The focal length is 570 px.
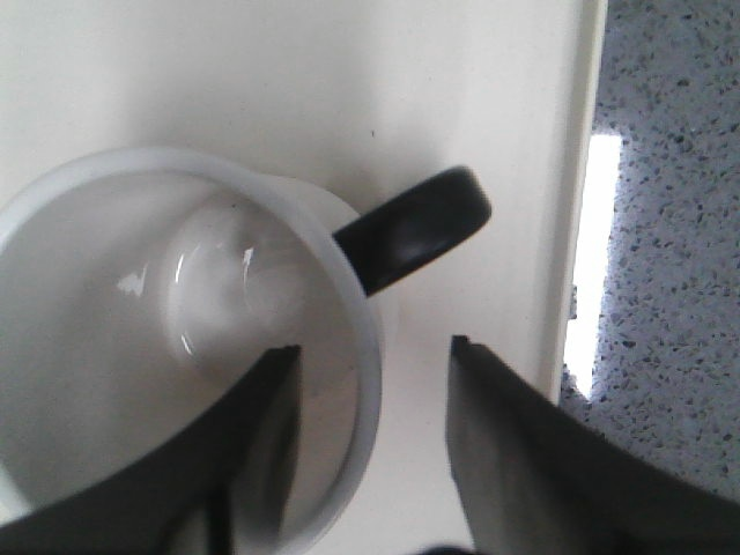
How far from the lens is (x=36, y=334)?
0.141m

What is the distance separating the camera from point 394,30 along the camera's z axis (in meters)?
0.189

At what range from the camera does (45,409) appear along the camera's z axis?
5.49 inches

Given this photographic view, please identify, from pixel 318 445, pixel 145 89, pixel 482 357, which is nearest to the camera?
pixel 482 357

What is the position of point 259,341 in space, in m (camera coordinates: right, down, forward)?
(-0.039, 0.031, 0.197)

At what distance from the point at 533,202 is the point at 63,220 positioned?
0.137 meters

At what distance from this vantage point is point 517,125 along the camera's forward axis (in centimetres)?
18.7

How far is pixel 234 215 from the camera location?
18.8 cm

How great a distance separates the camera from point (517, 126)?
0.187 m

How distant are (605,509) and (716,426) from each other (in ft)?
0.516

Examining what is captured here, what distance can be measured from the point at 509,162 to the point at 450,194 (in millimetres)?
69

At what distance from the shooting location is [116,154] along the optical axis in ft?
0.378

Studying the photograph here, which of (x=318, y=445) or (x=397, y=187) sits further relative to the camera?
(x=397, y=187)

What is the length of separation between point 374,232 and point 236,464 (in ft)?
0.211

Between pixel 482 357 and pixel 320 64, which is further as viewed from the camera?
pixel 320 64

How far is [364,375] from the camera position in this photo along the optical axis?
0.370 ft

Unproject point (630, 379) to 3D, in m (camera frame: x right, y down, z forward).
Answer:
(0.087, 0.043, 0.192)

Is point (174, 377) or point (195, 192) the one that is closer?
point (195, 192)

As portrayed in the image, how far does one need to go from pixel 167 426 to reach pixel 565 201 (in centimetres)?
14.2

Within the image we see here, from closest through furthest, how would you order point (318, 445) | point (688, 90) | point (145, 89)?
1. point (318, 445)
2. point (688, 90)
3. point (145, 89)

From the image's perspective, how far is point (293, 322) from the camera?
0.639ft

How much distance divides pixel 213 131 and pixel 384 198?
65 millimetres

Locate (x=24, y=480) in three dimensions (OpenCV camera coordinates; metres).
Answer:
(-0.077, 0.051, 0.127)
